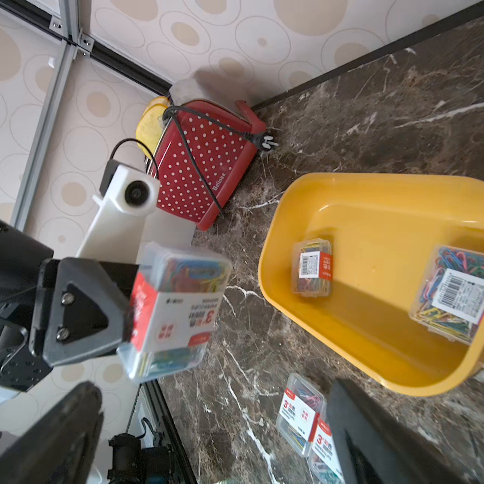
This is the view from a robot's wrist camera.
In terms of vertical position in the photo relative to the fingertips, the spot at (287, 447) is further down.
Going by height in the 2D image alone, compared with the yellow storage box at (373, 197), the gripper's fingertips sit lower.
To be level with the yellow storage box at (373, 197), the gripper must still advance 234 mm.
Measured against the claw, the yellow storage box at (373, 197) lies right.
